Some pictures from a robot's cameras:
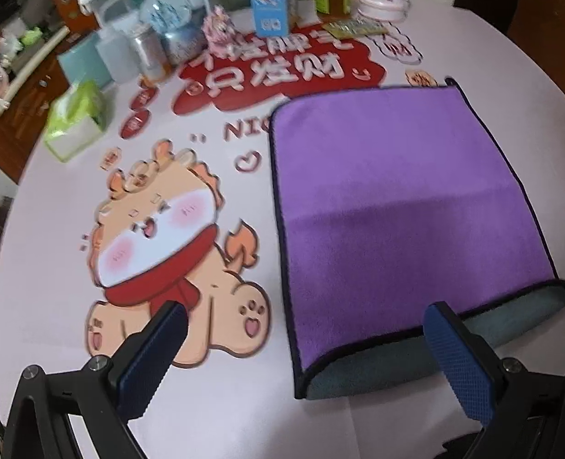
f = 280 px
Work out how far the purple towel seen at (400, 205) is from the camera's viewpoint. 25.5 cm
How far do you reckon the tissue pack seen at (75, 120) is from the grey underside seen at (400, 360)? 51.5 cm
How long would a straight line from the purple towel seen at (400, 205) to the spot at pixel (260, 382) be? 20.5 cm
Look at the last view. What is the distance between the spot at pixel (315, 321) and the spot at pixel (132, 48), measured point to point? 47.1 cm
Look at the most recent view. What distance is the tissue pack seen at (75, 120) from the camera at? 32.8 cm
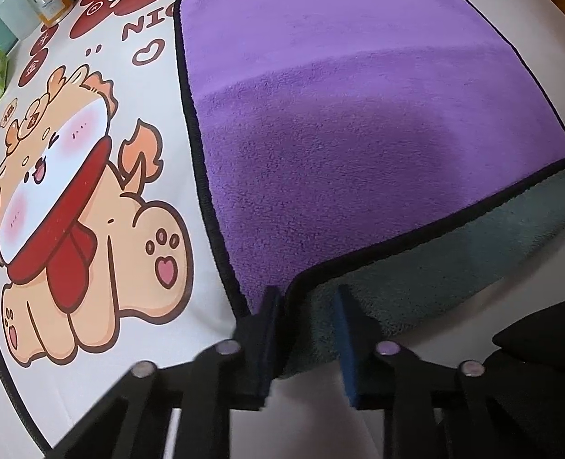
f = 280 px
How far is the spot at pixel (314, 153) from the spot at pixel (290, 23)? 11.3 cm
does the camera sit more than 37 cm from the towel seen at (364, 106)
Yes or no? No
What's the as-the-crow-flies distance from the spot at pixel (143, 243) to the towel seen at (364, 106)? 14.8 cm
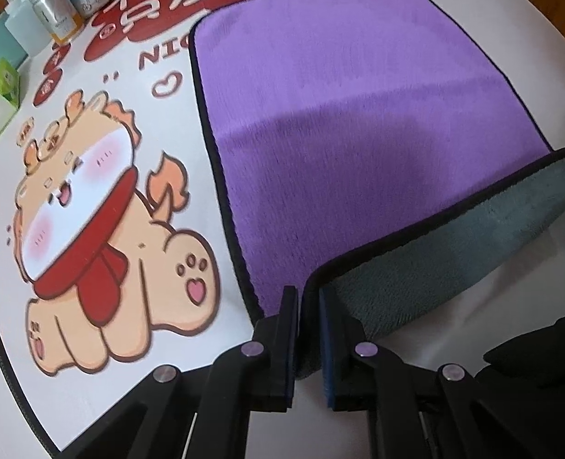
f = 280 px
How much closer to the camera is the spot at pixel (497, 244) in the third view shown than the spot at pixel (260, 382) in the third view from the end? 6.9 cm
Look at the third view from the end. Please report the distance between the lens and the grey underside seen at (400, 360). 18.7 cm
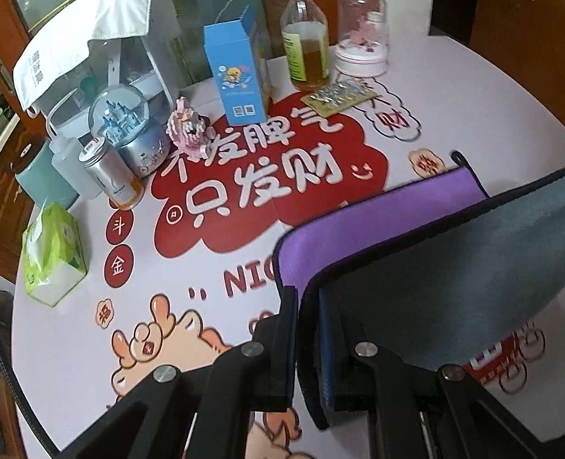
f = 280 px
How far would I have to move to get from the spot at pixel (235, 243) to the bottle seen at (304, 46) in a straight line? 32.2 cm
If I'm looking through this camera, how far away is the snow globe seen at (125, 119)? 35.2 cm
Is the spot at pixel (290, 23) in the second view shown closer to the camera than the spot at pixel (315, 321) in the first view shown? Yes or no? Yes
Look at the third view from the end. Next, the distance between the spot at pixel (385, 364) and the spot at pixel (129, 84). 22.9 cm
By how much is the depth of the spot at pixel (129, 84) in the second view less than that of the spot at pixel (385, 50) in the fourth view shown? 27.2 cm
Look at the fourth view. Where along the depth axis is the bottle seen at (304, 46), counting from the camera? 38.0 cm
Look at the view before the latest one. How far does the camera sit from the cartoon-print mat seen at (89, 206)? 18.6 cm
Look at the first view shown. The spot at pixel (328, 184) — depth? 27.4 cm
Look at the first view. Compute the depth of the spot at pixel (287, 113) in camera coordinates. 32.6 cm
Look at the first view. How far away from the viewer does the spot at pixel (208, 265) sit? 25.7 cm
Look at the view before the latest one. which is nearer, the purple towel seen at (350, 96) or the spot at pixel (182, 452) The spot at pixel (182, 452)
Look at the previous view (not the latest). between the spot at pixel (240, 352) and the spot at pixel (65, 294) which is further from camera The spot at pixel (65, 294)
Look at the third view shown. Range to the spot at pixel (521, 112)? 18.0 cm
